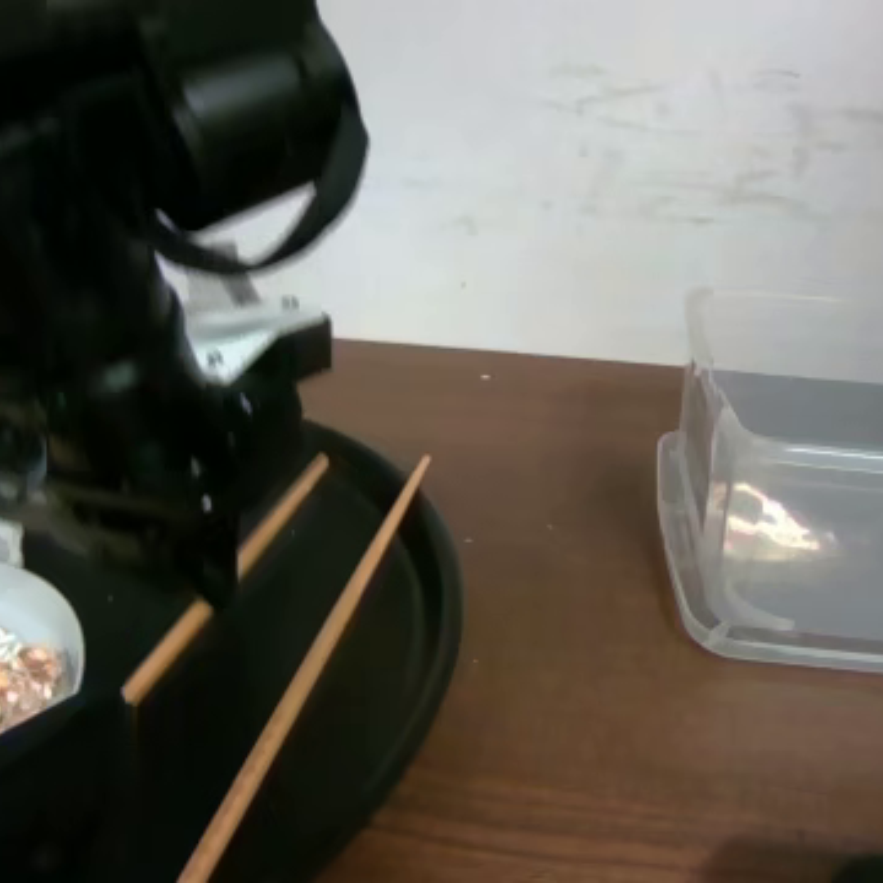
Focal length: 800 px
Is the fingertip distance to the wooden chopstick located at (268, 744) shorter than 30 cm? Yes.
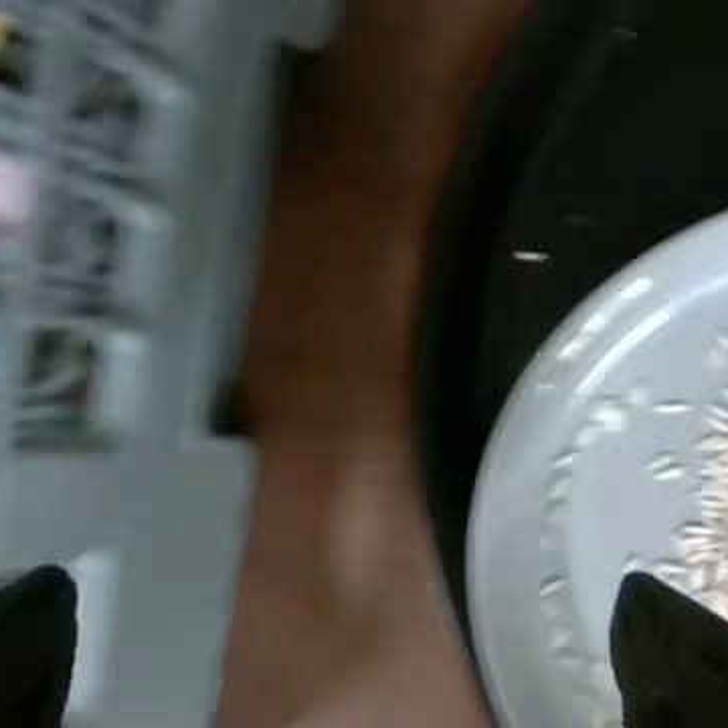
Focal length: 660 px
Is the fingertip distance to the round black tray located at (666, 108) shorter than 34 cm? Yes.
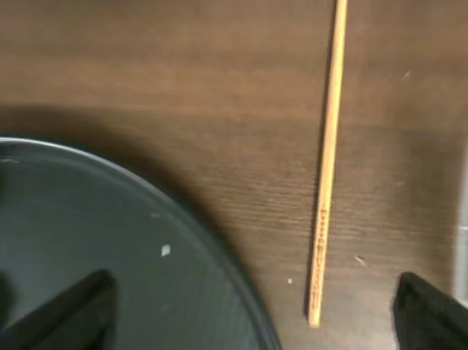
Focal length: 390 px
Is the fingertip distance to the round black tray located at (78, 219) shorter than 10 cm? No.
